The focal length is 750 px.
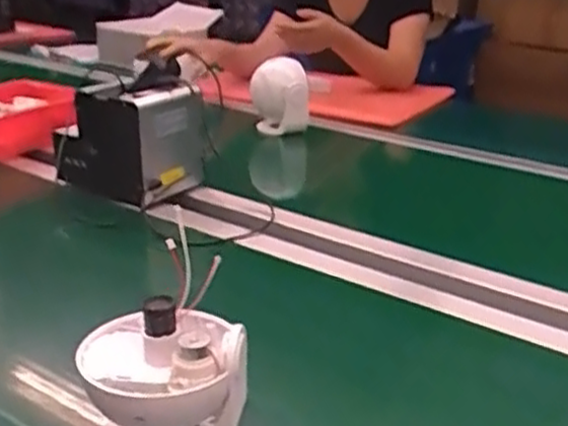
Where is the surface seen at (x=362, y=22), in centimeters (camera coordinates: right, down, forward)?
(21.4, -51.8, 202.6)

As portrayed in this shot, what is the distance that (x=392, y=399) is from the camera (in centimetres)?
72.7

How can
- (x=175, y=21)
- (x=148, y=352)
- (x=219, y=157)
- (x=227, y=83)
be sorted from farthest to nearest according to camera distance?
(x=175, y=21), (x=227, y=83), (x=219, y=157), (x=148, y=352)

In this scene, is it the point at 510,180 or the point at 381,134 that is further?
the point at 510,180

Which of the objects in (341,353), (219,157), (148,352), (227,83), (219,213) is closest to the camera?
(148,352)

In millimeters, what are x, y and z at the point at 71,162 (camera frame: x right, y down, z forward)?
(-300, -71, 1064)

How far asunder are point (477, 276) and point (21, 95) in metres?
0.877

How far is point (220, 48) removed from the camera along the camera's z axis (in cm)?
201.6

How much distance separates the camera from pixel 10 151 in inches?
51.62

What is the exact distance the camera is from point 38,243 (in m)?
1.049

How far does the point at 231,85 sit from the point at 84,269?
3.382 ft

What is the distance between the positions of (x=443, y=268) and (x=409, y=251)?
0.215 ft

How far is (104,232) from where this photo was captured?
3.308 ft

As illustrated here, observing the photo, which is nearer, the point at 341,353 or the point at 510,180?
the point at 341,353

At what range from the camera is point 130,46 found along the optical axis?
7.333 feet

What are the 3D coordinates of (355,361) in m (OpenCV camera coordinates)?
(0.073, 0.152, 0.761)

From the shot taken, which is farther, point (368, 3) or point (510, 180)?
point (368, 3)

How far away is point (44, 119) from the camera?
1.258m

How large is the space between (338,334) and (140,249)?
38.5 cm

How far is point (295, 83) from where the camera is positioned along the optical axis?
1.472 metres

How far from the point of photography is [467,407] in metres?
0.702

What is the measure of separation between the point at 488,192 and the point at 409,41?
43.5 cm

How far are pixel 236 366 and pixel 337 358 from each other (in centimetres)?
23.6
